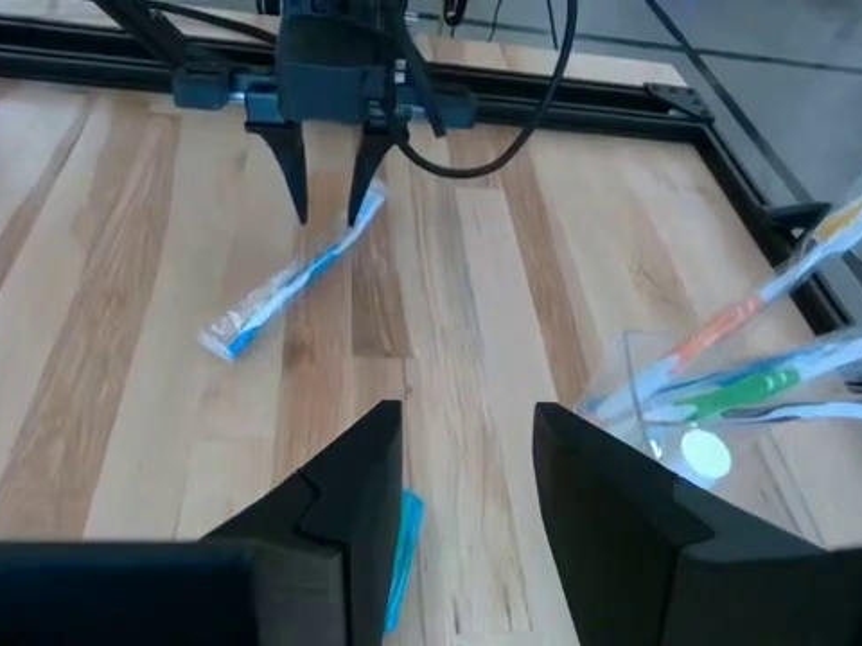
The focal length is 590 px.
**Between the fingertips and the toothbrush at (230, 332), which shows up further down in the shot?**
the fingertips

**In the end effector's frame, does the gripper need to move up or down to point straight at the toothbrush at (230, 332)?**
down

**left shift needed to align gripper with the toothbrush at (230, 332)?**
yes

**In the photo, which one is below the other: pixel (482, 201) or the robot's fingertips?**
the robot's fingertips

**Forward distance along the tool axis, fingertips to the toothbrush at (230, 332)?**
24.8 cm

